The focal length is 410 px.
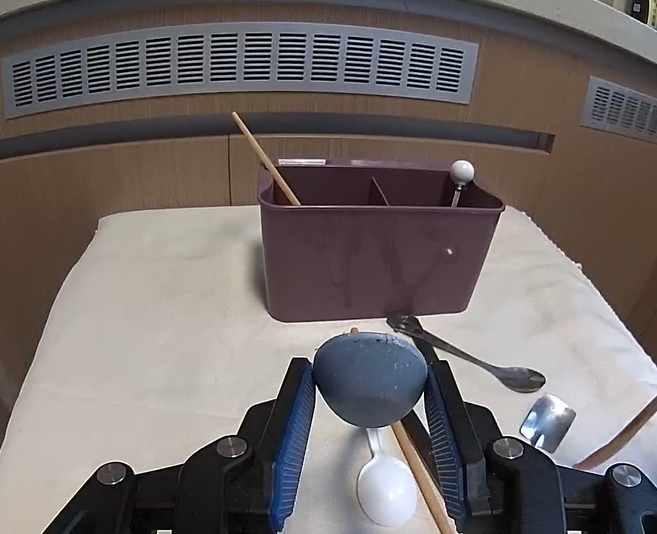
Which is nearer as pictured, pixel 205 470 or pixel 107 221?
pixel 205 470

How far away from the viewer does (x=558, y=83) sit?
1.468ft

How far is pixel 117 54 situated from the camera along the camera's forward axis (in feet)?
1.189

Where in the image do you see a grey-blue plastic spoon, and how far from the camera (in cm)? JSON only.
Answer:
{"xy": [370, 377], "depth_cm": 10.6}

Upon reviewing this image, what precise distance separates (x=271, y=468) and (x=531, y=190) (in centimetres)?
57.8

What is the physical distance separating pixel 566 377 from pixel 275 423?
0.280 m

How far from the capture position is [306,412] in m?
0.106

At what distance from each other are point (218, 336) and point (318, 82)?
11.50 inches

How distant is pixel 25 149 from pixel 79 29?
0.171 metres

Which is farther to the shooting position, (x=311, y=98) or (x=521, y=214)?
(x=521, y=214)

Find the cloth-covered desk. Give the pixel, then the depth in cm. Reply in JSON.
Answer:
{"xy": [155, 344], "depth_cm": 29.5}

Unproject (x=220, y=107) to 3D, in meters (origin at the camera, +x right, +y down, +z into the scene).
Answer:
(-0.124, -0.177, 0.421)

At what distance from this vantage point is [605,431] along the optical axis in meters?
0.231

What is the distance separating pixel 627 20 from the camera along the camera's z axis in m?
0.368

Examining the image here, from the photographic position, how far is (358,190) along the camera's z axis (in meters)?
0.344

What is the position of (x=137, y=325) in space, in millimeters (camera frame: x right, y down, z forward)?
(-160, 48, 310)

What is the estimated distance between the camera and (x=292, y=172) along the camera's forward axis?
32.8 centimetres

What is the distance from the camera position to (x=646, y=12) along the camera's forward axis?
0.612 meters

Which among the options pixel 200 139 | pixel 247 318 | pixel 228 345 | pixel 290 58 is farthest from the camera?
pixel 200 139
